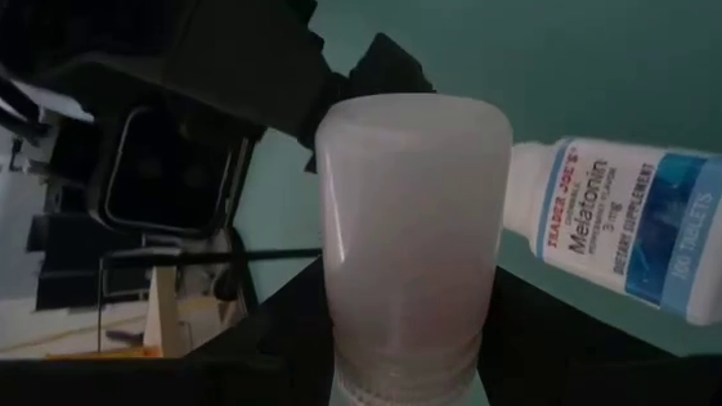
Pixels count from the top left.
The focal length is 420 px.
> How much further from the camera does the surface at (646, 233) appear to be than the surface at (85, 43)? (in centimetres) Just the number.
3.4
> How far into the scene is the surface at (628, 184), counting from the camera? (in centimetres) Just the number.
12.8
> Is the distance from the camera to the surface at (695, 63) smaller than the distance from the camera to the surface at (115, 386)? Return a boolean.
false
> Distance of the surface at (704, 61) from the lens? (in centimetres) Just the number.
14.4
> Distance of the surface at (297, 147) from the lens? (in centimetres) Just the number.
44.5
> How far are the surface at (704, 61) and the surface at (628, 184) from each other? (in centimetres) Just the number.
6.0
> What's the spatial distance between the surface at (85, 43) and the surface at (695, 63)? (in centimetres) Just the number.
18.8
